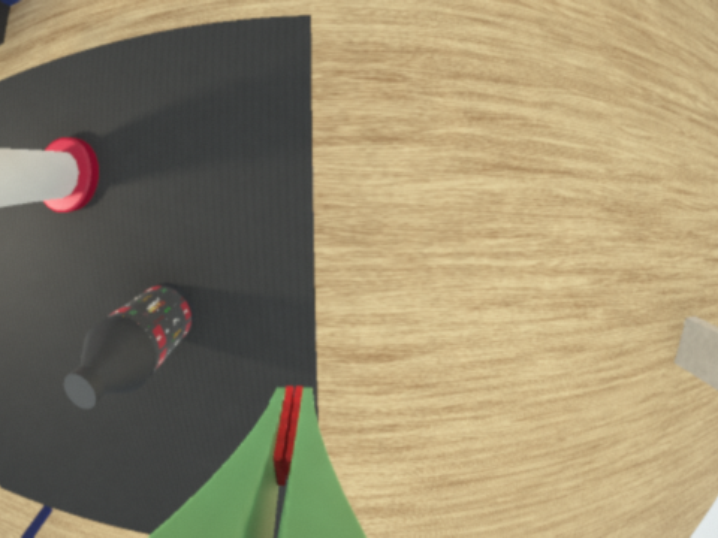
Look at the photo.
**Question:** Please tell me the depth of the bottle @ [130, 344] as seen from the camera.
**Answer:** ~25.3 cm

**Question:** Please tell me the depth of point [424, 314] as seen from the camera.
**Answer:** ~127.3 cm

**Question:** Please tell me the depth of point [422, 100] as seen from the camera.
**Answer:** ~111.2 cm

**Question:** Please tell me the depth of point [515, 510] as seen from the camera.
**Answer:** ~159.9 cm

